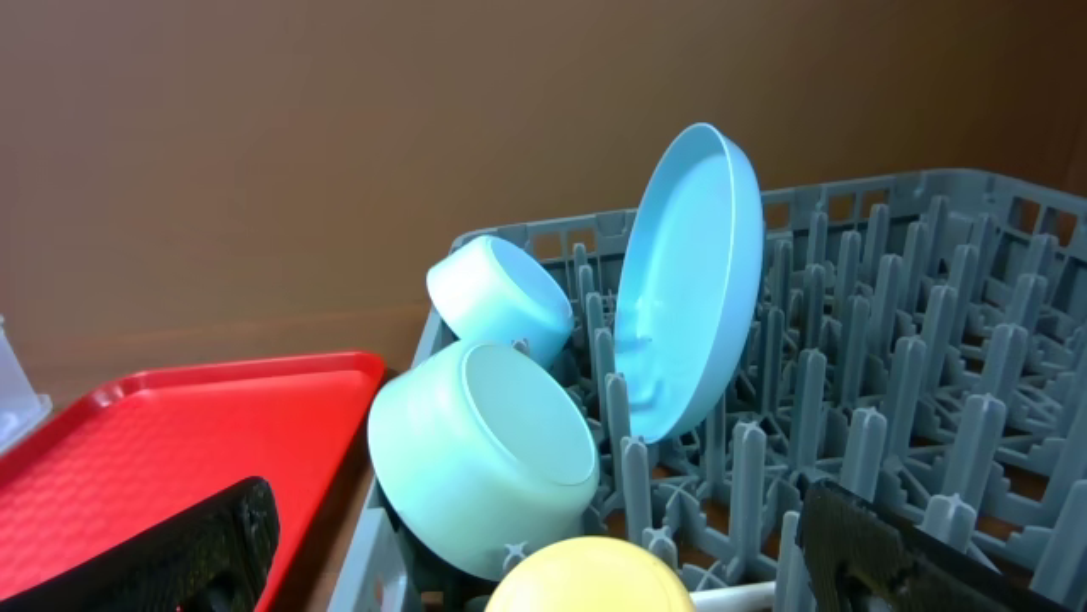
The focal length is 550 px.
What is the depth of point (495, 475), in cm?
22.6
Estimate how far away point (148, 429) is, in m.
0.48
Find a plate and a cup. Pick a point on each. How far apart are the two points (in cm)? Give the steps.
Plate: at (688, 281), depth ≈ 35.6 cm
Cup: at (586, 580), depth ≈ 15.0 cm
Gap in the image plane ≈ 12.3 cm
Depth gap = 35.6 - 15.0 = 20.6 cm
Total distance = √(gap in the image plane² + depth gap²) = √(12.3² + 20.6²) = 24.0 cm
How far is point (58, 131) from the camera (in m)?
0.57
